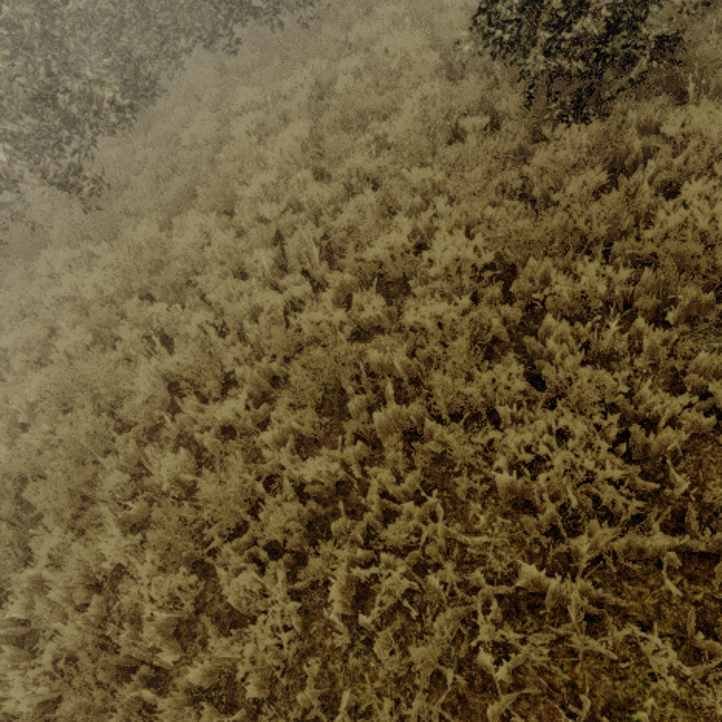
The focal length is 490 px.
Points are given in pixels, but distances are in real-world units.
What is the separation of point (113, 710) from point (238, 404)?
2.98m

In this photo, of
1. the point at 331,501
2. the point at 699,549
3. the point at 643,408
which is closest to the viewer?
the point at 699,549

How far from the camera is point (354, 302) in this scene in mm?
5852

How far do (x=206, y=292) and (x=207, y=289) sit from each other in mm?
50

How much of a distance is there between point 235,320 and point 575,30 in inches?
194

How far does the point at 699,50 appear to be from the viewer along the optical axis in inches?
243

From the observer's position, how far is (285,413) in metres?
5.25

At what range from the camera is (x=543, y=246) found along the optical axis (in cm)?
544

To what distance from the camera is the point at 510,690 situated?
340 cm

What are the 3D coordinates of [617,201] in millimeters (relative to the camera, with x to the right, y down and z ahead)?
(2497, -1552, 5304)

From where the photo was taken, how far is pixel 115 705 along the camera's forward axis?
3.81 meters

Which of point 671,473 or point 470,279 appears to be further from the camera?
point 470,279

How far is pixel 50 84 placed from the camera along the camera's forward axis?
7.31m

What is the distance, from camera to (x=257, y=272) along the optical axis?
22.8 ft

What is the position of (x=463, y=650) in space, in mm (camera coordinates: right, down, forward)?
(706, 2050, 3474)

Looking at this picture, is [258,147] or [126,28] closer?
[258,147]

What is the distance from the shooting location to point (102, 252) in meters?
8.05

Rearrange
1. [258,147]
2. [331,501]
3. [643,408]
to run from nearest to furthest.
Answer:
[643,408] → [331,501] → [258,147]

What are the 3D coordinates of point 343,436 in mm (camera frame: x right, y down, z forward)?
(-190, 771, 4924)

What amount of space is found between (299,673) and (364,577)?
3.14ft

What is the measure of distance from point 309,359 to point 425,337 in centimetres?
125

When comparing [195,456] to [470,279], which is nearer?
[195,456]

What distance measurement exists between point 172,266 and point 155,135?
5369 mm
